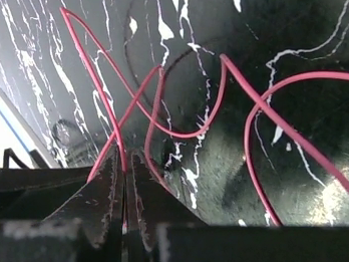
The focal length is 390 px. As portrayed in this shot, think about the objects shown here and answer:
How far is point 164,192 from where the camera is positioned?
0.100m

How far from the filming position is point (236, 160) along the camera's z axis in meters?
0.143

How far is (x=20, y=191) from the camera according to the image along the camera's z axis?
0.541 feet

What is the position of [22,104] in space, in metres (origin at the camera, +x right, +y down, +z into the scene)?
(-0.178, -0.031, 0.442)

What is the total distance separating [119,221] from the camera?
0.264 feet

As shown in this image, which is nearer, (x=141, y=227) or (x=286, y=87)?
(x=141, y=227)

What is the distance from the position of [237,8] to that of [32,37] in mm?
210

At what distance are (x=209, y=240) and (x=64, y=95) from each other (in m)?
0.261

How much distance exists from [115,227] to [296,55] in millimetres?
60

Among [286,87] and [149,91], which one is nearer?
[286,87]

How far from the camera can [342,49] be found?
0.289 ft

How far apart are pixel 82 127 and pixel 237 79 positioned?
0.182 metres

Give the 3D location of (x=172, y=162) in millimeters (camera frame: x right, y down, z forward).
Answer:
(-2, 15, 187)

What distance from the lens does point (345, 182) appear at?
0.108 m

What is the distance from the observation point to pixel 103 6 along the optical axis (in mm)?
164

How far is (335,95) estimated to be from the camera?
0.314 feet

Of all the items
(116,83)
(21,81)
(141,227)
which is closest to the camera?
(141,227)

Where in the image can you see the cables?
(326,73)
